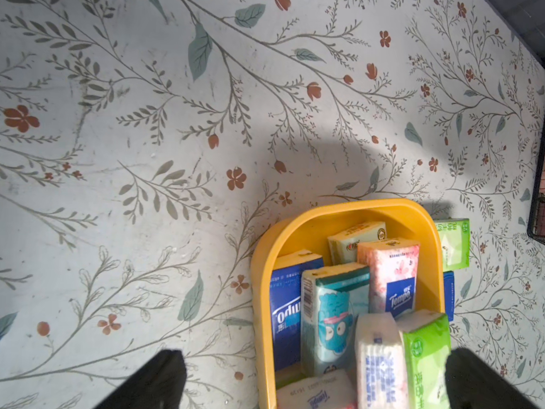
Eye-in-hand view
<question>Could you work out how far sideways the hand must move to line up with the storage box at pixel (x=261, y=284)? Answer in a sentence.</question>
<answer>To line the gripper up with the storage box at pixel (x=261, y=284), it needs to move 2.8 centimetres to the left.</answer>
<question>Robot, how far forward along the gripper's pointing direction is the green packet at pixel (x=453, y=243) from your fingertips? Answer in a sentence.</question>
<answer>Along the tool axis, the green packet at pixel (x=453, y=243) sits beyond the tool tip by 18.8 centimetres.</answer>
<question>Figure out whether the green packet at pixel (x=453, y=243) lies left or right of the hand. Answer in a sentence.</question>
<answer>To grasp the green packet at pixel (x=453, y=243), the jaws have to slide right.</answer>
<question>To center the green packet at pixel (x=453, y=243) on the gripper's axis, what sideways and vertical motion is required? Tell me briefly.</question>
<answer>Shift 15.4 centimetres to the right and 8.3 centimetres down.</answer>
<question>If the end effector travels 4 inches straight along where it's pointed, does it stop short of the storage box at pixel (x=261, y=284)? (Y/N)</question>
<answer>N</answer>
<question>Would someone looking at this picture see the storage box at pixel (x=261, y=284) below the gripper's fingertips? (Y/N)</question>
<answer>N.</answer>
